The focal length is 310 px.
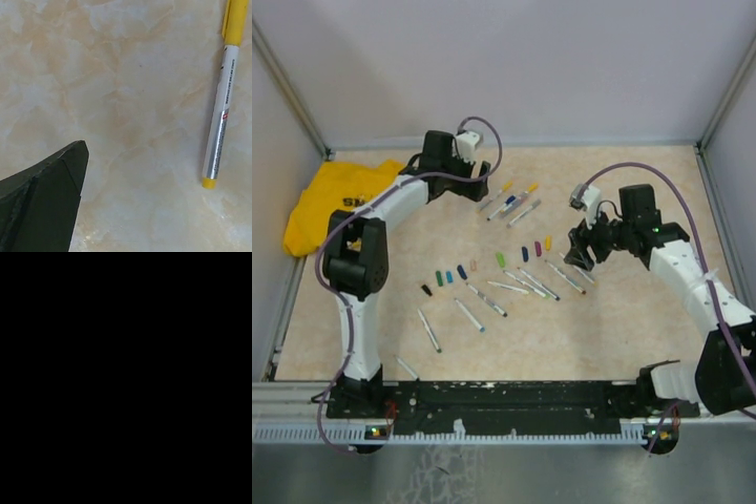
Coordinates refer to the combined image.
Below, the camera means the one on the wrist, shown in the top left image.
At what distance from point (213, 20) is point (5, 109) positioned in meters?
0.162

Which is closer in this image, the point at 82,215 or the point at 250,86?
the point at 250,86

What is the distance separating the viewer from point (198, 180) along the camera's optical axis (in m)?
0.218

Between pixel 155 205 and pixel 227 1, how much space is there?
155 millimetres

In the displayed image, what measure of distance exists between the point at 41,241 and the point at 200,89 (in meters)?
0.149

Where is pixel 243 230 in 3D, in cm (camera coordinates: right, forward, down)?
(8.5, 21.5, 7.5)

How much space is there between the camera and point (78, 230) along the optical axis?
0.232 meters

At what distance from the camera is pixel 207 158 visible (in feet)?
0.689

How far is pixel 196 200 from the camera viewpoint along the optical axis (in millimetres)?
219

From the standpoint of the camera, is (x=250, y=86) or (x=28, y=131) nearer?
(x=250, y=86)

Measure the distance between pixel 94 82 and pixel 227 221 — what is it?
5.43 inches

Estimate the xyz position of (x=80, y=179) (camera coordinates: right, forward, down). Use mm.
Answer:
(-20, 145, 24)

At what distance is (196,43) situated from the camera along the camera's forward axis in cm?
21.4

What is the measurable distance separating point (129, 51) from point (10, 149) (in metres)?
0.110

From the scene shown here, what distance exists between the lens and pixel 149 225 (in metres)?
0.225

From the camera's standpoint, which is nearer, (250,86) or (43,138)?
(250,86)

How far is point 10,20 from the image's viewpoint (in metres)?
0.233

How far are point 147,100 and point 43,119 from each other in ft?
0.247

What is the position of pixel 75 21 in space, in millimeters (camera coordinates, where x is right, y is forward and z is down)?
(-35, 226, -75)

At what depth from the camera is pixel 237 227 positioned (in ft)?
0.709

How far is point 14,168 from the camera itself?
23.7 centimetres
